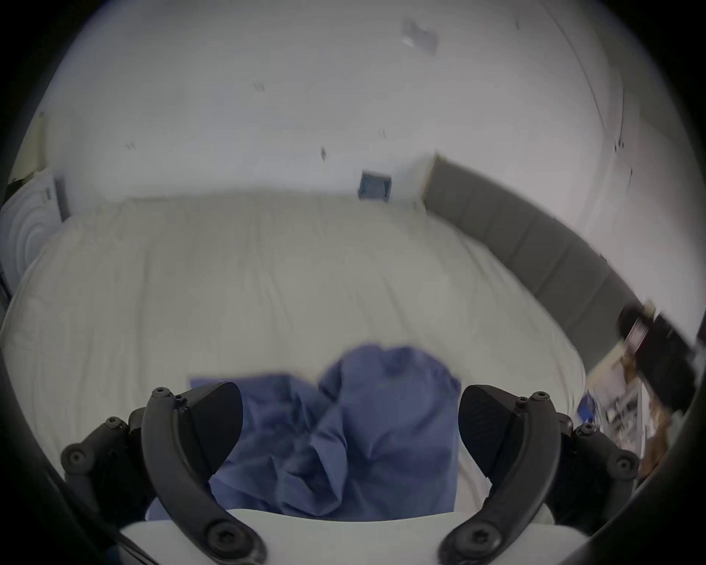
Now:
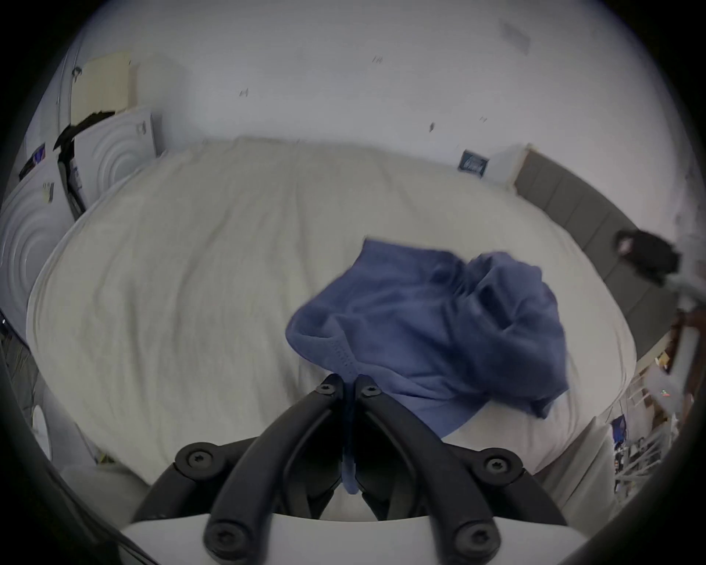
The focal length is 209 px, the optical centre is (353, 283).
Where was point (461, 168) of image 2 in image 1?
[361, 194]
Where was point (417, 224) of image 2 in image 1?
[263, 322]
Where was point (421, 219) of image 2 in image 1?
[271, 312]
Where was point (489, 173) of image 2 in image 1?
[394, 191]
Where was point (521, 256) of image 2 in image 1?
[415, 316]
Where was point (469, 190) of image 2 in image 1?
[360, 228]
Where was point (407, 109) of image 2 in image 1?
[294, 139]
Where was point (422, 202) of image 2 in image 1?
[281, 278]
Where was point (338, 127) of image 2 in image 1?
[223, 171]
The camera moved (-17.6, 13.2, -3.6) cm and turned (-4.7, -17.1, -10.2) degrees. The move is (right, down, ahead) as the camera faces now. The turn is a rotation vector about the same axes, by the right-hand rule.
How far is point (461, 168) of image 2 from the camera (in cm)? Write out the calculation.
In image 1: (361, 194)
Lens distortion: too large to triangulate
Depth ≈ 98.5 cm
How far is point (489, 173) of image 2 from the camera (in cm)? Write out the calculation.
In image 1: (394, 191)
Lens distortion: too large to triangulate
Depth ≈ 98.2 cm
